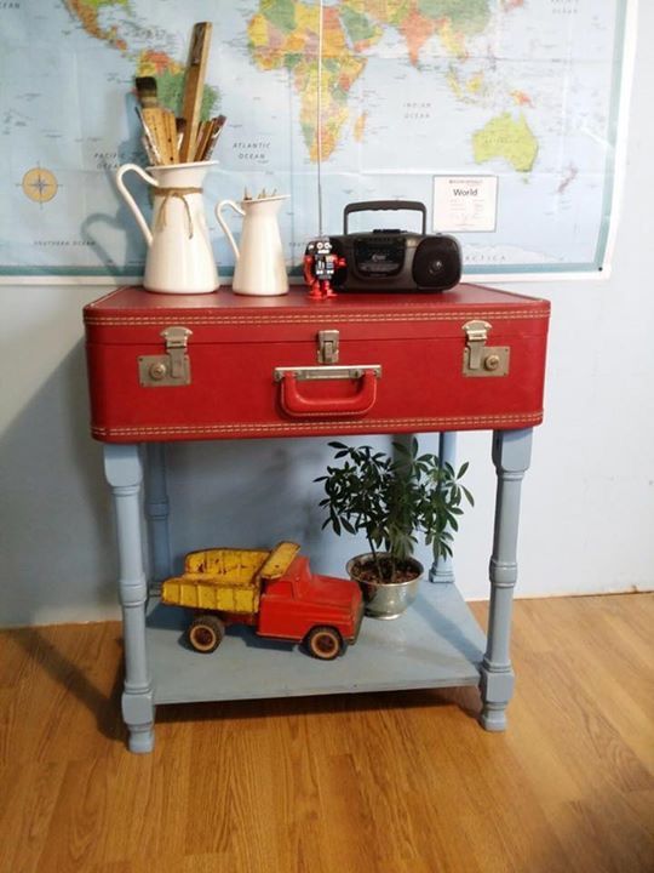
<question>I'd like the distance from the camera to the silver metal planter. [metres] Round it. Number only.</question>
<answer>2.0</answer>
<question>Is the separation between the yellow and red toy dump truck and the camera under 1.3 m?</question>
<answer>no</answer>
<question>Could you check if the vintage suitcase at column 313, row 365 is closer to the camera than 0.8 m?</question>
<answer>no</answer>
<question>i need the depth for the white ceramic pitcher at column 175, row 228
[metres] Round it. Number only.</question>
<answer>1.8</answer>
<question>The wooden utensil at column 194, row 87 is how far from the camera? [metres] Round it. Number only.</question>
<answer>1.9</answer>
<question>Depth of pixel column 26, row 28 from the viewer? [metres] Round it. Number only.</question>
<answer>1.9</answer>
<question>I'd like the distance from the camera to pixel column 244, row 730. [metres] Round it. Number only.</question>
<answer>1.9</answer>
